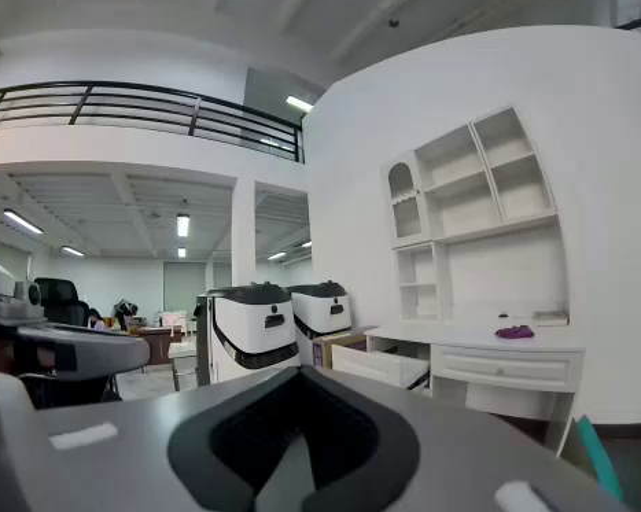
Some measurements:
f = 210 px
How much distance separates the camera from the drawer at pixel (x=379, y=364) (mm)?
approx. 726 millimetres

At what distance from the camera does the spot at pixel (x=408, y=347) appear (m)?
approx. 1.334 metres

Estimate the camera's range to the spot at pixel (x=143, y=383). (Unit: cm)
approx. 199.6 centimetres

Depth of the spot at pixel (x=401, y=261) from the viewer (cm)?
approx. 139.7 centimetres

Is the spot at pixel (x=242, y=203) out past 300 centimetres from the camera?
no

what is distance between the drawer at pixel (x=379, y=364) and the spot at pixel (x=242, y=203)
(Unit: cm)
approx. 208.2 centimetres

